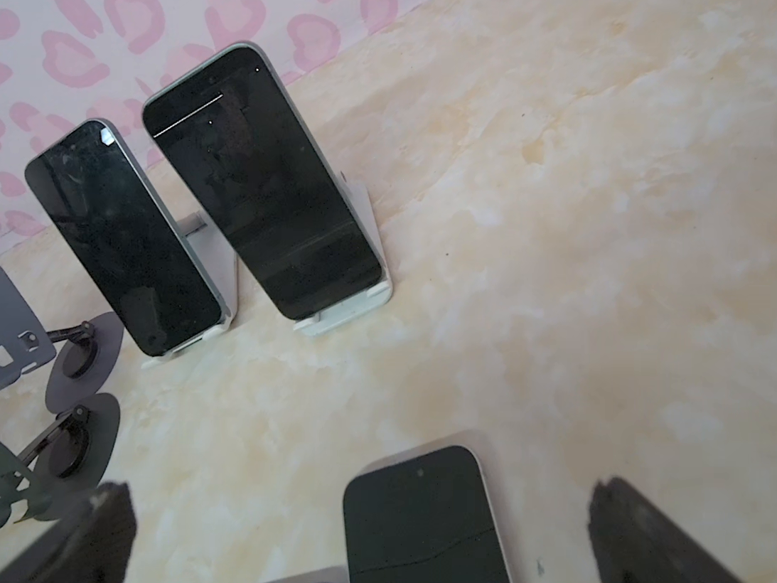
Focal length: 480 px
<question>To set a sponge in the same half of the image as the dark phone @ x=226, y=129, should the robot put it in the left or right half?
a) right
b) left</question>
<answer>b)</answer>
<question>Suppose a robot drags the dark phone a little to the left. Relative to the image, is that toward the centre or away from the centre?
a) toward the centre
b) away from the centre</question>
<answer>b)</answer>
